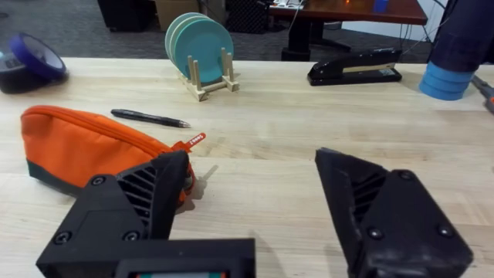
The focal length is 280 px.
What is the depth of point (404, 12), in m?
1.19
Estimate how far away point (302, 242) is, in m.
0.30
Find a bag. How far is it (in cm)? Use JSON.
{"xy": [79, 146], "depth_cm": 31.5}
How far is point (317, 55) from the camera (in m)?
2.62
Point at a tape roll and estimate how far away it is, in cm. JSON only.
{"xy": [42, 61], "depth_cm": 53.2}
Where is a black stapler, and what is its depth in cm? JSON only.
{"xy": [366, 66], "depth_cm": 54.4}
